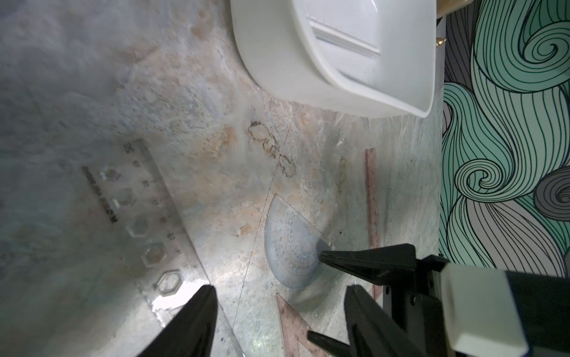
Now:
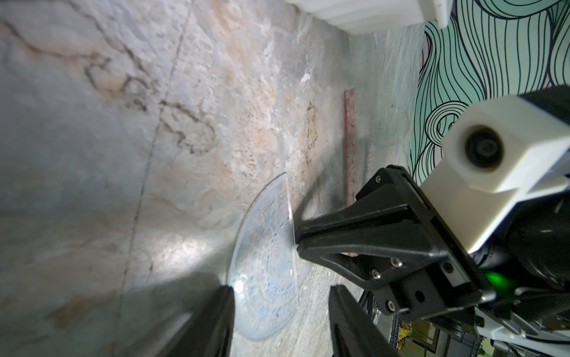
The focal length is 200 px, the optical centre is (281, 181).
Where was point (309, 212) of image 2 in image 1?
[340, 224]
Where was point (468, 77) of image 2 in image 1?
[491, 139]
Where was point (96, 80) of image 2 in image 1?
[264, 147]
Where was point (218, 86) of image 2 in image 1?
[299, 148]
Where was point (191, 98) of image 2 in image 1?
[289, 153]
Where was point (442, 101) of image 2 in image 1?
[469, 158]
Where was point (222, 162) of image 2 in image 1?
[297, 183]
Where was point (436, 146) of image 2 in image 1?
[469, 200]
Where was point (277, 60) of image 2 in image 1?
[324, 135]
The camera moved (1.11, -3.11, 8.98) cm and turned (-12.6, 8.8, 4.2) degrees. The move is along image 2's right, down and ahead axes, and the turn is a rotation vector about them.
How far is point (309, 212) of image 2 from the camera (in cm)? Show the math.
In image 1: (340, 224)
Lens distortion: small
With the camera's turn undone = (340, 224) rotated by (12.6, -8.8, -4.2) degrees = (308, 176)
Disparity in y = 176 − 212 = -36 px
Pixels from centre = 176 − 181 = -5 px
Depth = (focal length × move down − pixels from centre × move ahead) / disparity = (200 × (-3.11) − (-5) × 8.98) / (-36) = (-622 − (-44.9)) / (-36) = -577.1 / (-36) = 16.0 cm
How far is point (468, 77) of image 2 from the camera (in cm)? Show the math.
In image 1: (491, 139)
Lens distortion: small, but non-square pixels can throw off triangulation
Depth ≈ 49.8 cm
